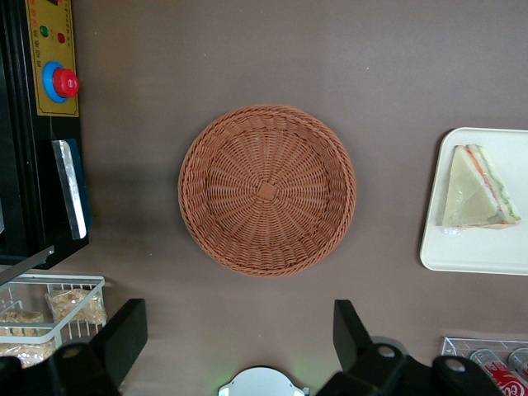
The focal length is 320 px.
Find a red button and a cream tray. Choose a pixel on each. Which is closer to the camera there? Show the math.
Red button: pixel (54, 82), depth ≈ 45.8 cm
Cream tray: pixel (495, 256), depth ≈ 60.0 cm
Depths: 45.8 < 60.0
Closer: red button
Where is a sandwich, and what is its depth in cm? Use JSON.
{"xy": [478, 189], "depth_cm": 54.8}
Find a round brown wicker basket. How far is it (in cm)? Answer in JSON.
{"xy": [266, 189], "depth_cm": 56.6}
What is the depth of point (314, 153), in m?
0.543
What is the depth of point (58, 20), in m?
0.471
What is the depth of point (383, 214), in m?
0.588
